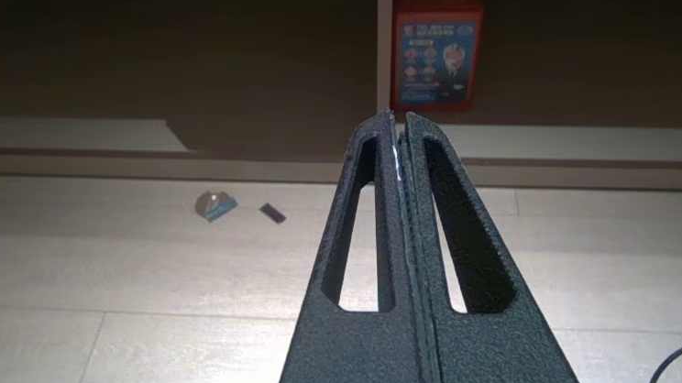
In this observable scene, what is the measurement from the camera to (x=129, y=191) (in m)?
1.010

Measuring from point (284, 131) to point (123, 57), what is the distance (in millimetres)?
376

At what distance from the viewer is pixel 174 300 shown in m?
0.878

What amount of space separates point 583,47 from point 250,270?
0.727 metres

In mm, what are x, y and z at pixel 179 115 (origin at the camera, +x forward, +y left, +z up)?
(1021, 276, 131)

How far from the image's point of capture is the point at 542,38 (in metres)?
1.110

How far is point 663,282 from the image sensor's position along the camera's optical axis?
2.855 feet

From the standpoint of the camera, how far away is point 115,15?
1204 millimetres

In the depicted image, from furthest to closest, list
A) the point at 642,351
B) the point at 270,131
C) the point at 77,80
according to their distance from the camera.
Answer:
the point at 77,80 > the point at 270,131 > the point at 642,351

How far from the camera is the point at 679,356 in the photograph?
0.798 m

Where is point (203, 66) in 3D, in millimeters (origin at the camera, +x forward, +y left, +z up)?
(1096, 252, 233)

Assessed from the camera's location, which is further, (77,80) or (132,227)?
(77,80)

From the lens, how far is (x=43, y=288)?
0.899 m

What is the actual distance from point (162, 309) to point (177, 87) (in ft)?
1.333

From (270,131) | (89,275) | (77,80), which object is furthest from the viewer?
(77,80)

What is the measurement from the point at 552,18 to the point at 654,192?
1.296ft

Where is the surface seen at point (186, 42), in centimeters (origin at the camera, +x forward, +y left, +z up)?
(114.1, 29.7, 28.9)

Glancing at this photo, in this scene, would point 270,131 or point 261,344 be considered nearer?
point 261,344

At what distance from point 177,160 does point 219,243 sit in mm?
157

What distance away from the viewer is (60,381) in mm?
808

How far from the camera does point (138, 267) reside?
91.6cm

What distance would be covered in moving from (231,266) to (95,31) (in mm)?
595

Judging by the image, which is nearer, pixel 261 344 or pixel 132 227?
pixel 261 344
